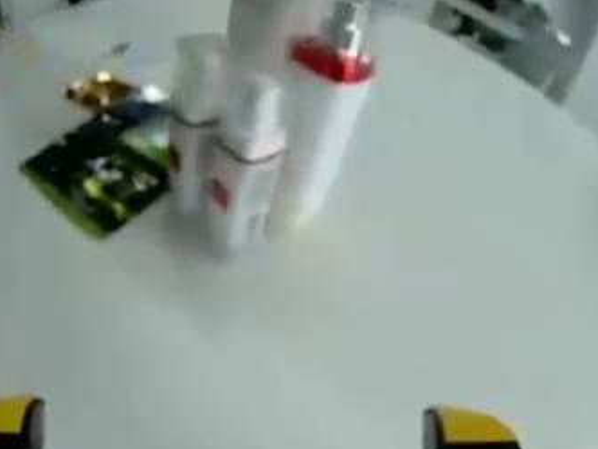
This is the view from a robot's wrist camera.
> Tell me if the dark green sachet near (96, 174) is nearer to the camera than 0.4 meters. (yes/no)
yes
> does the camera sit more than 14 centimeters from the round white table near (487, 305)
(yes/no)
yes
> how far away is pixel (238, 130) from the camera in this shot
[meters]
about 0.175 meters
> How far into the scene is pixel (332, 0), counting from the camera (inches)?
about 6.6 inches
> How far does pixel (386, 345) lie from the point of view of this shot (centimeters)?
about 22.6 centimeters
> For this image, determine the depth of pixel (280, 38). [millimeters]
about 190 millimeters
